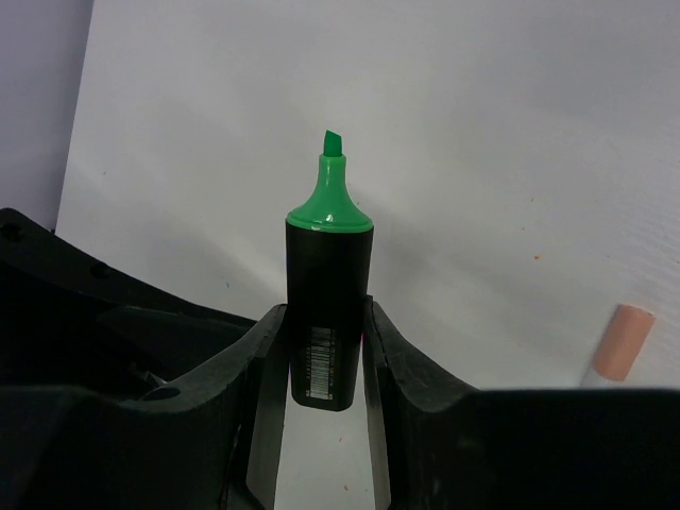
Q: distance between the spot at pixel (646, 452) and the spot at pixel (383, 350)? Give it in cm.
6.9 cm
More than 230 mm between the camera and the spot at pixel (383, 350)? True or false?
False
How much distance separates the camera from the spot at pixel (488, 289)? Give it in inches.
8.1 in
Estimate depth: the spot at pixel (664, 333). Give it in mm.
164 mm
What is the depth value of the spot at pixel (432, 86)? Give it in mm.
219 mm
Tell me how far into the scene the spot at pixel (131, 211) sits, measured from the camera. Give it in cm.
41.7 cm
